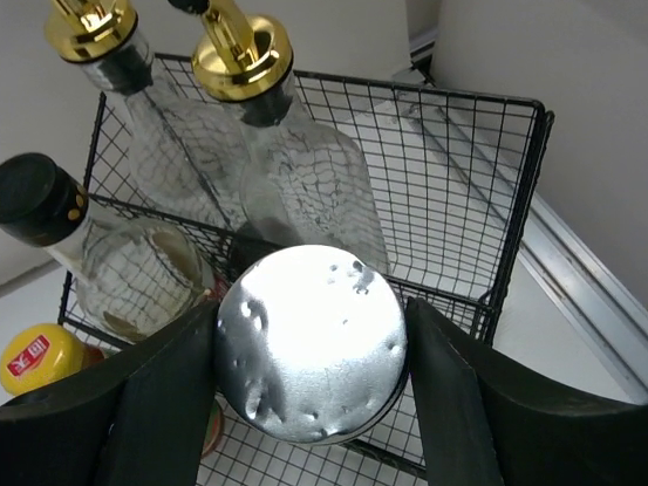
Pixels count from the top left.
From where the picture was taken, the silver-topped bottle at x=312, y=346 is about 13 centimetres away.
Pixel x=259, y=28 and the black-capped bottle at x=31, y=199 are 10 centimetres apart.
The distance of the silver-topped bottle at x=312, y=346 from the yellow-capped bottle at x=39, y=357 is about 14 centimetres.
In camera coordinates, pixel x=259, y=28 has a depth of 16 centimetres.
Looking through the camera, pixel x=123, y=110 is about 21 centimetres away.
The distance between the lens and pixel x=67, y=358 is 20 centimetres.
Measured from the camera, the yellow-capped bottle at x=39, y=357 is 20 centimetres away.
